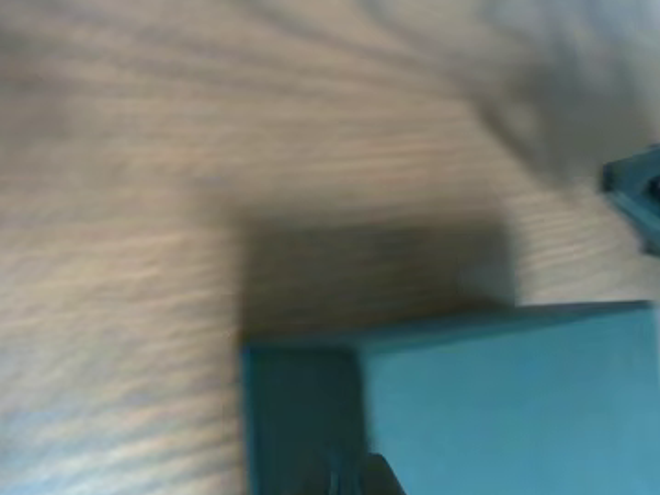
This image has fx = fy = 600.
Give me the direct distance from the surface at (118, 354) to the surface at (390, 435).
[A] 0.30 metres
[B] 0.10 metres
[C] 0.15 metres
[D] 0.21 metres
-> B
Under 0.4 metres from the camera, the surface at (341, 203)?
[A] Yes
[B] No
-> A
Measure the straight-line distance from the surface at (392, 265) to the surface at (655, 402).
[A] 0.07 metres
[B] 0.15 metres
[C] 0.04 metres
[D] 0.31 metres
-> B
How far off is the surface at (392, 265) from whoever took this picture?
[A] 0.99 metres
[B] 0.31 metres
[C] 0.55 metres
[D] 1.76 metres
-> B
